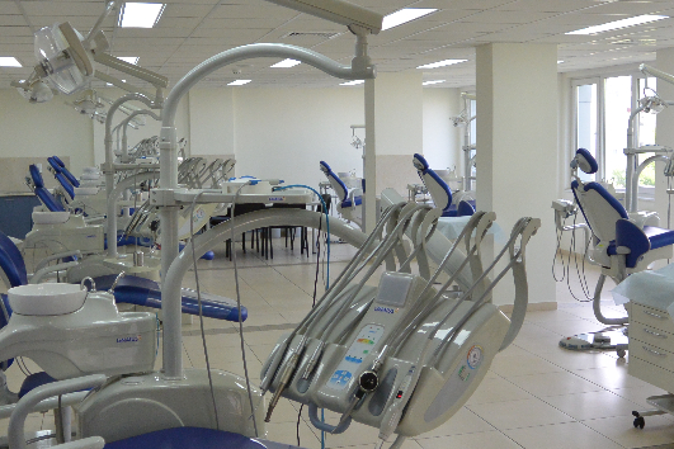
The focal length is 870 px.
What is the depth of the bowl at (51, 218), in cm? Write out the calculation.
Opposite edges: (31, 217), (69, 217)
Real size: about 24.3 cm
Size in the image = 69 - 31 = 38 px
Depth = focal length * real size / size in the image = 870 * 24.3 / 38 = 556.3 cm
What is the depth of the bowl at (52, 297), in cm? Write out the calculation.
Opposite edges: (7, 293), (87, 293)
Real size: about 25.3 cm
Size in the image = 87 - 7 = 80 px
Depth = focal length * real size / size in the image = 870 * 25.3 / 80 = 275.1 cm
